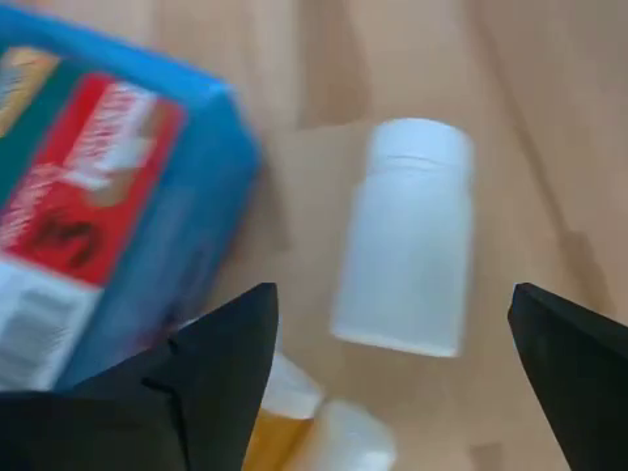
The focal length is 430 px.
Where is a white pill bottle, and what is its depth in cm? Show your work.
Location: (399, 302)
Edge pixels: (393, 349), (435, 122)
Size in the image = √((435 - 393)² + (349 - 122)²) = 231 px
True size ≈ 7.1 cm
Depth = focal length · true size / size in the image = 430 · 7.1 / 231 = 13.2 cm
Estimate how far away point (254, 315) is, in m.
0.086
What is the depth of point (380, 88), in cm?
18.0
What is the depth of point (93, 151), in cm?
12.3
